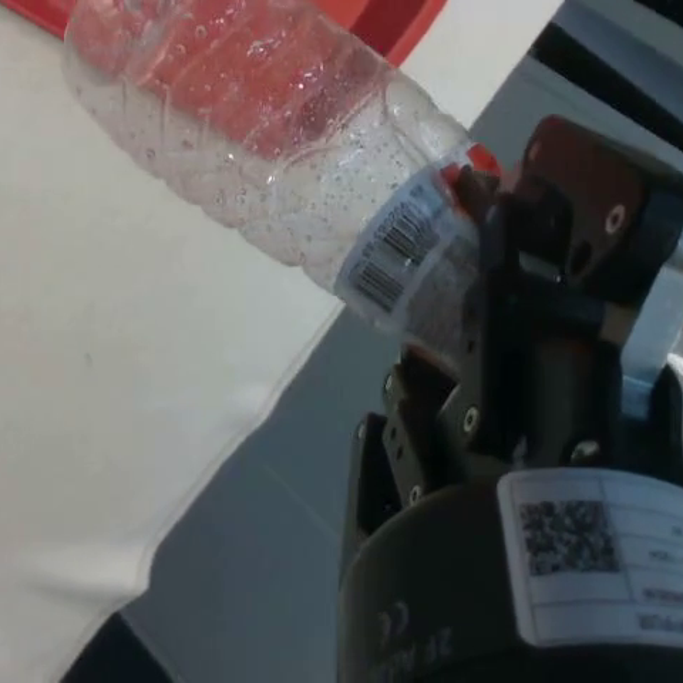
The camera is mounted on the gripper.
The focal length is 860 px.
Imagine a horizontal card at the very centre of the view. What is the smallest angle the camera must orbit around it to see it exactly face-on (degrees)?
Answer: 66 deg
